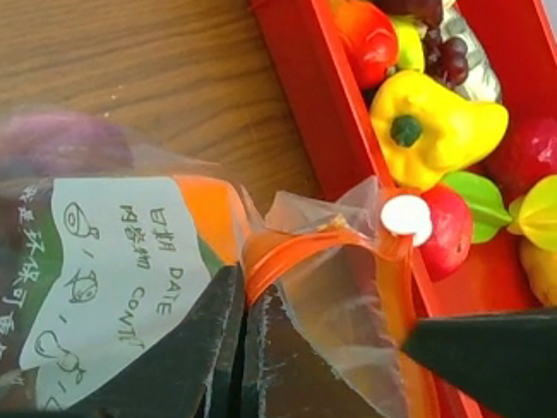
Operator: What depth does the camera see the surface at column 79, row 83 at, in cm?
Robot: About 39.6 centimeters.
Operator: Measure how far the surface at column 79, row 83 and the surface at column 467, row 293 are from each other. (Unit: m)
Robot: About 0.367 meters.
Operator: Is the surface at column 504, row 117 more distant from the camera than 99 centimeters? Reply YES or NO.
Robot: NO.
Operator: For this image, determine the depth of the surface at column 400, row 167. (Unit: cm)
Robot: About 43.5 centimeters.
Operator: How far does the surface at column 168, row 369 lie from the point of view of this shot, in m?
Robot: About 0.090 meters.
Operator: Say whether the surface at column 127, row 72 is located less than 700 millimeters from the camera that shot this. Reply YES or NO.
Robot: YES.
